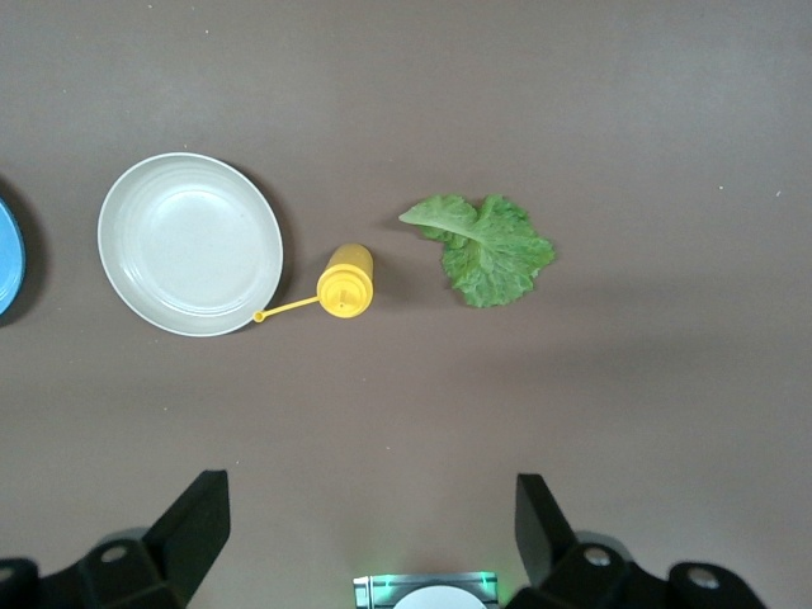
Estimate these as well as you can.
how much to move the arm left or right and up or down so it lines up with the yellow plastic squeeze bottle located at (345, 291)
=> 4.0 cm to the left / 4.4 cm up
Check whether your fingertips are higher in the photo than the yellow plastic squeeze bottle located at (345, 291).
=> no
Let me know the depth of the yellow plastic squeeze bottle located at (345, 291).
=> 41.0 cm
